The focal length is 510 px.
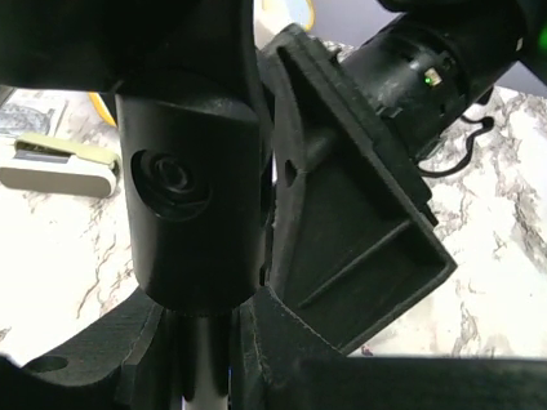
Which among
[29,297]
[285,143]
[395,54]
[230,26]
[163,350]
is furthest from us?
[29,297]

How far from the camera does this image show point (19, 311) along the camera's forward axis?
14.04 inches

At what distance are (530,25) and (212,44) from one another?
0.718 feet

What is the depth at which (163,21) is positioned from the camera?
62 mm

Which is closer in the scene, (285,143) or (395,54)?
(285,143)

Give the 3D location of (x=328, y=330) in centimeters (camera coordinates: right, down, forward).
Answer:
(1.8, 4.3, 17.5)

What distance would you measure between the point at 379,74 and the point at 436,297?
0.253 meters

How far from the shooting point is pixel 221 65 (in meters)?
0.067

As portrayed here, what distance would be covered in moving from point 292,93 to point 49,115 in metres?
0.436

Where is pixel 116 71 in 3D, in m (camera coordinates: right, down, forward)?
(-0.020, -0.017, 0.063)

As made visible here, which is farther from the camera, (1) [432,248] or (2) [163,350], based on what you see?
(1) [432,248]

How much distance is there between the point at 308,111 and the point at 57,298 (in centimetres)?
28.0

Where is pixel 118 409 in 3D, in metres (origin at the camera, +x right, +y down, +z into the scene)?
(-0.017, 0.022, 0.053)

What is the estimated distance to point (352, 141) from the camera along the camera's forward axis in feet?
0.558

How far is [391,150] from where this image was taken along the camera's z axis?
0.595ft

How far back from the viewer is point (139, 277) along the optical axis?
85 millimetres

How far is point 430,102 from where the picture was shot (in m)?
0.217

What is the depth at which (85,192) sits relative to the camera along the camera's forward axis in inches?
17.46

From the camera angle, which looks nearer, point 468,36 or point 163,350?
point 163,350

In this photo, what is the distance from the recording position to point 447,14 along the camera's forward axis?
22.3 centimetres

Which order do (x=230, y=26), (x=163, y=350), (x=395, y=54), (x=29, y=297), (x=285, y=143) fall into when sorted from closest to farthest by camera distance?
(x=230, y=26) → (x=163, y=350) → (x=285, y=143) → (x=395, y=54) → (x=29, y=297)

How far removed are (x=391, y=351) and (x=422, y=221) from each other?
22.5 centimetres

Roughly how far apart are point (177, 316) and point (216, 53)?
5.2cm
